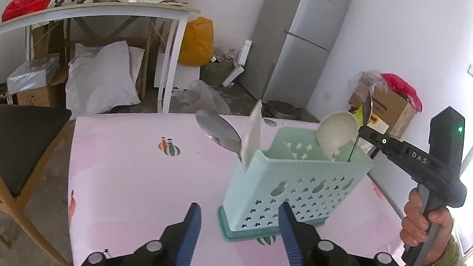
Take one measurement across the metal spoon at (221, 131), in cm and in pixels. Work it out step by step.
Actual span ≈ 2.6 cm
Opposite edges: (213, 141), (229, 123)
Span in the image = √((229 - 213)² + (141 - 123)²) = 24 px
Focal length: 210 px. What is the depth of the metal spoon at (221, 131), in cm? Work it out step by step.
Distance from the camera = focal length × actual span / span in the image = 210 × 2.6 / 24 = 22.8 cm
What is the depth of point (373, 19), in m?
1.262
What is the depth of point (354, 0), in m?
1.364
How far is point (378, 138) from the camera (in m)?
0.217
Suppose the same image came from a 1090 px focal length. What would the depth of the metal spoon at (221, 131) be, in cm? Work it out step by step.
Distance from the camera = focal length × actual span / span in the image = 1090 × 2.6 / 24 = 118.1 cm
